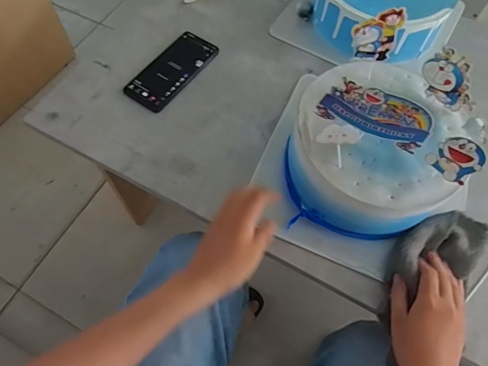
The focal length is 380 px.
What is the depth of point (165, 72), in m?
0.600
